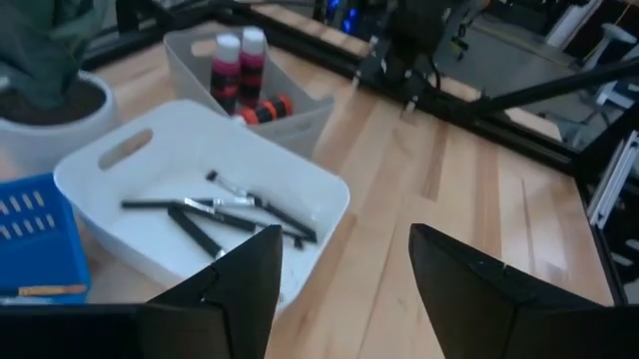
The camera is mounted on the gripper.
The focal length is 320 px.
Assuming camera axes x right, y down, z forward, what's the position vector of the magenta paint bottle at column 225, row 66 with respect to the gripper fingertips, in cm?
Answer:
[-12.4, -15.6, 27.0]
